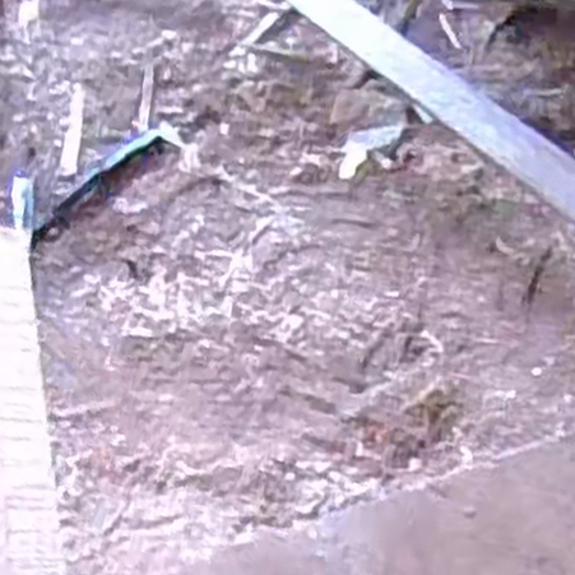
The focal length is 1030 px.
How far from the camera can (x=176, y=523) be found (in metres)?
0.66

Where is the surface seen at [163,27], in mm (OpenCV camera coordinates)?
(-125, -264, 1016)

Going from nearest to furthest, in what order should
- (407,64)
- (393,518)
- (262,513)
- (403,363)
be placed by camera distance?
(393,518) < (262,513) < (403,363) < (407,64)

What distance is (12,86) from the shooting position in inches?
38.38

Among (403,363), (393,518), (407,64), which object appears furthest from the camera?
(407,64)

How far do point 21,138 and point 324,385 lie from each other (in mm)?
393

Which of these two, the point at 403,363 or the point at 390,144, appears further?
the point at 390,144

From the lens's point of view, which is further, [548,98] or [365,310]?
[548,98]

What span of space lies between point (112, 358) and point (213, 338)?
76mm

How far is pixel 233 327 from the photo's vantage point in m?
0.77

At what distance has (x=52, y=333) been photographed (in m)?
0.77

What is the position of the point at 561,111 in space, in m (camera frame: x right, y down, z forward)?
(0.231, -0.150, 0.884)

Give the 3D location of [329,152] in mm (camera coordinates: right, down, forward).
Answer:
(36, -118, 893)

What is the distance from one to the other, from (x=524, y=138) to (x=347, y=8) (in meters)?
0.21

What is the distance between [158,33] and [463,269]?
41.3 cm

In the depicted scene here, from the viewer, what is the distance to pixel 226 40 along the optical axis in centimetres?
99.8

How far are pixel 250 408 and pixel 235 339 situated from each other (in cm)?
6.1

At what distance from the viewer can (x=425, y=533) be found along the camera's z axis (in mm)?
504

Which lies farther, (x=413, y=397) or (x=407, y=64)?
(x=407, y=64)

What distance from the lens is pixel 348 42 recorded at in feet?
2.90

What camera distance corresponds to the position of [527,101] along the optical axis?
0.90m

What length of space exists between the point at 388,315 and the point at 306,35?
0.35 meters

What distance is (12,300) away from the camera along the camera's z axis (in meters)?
0.53
